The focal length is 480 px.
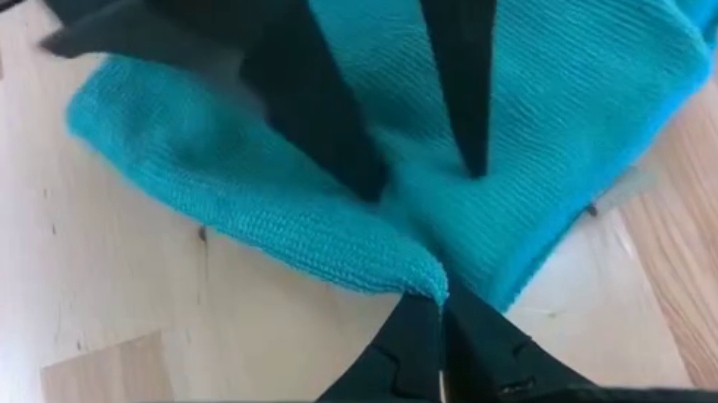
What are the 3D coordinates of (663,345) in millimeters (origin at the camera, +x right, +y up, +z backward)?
(89, -42, -133)

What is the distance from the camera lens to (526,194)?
0.138 m

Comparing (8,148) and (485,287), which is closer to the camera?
(485,287)

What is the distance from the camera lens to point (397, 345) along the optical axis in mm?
72

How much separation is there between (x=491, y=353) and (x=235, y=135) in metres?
0.115

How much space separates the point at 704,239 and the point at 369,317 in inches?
4.16

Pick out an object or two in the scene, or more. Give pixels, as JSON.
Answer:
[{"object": "towel", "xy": [498, 144]}]

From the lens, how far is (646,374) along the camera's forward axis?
0.130m

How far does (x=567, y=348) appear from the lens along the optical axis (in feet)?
0.443

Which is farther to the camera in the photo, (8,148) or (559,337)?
(8,148)

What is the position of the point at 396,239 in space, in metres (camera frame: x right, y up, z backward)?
(0.010, -0.010, -0.130)

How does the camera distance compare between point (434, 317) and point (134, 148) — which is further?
point (134, 148)

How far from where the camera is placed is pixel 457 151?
0.477 feet

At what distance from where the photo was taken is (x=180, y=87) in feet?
0.536

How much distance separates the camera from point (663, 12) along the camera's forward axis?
0.471 feet

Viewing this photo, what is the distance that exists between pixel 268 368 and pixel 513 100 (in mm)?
112

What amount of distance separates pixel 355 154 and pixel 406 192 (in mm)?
20

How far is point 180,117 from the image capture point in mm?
160
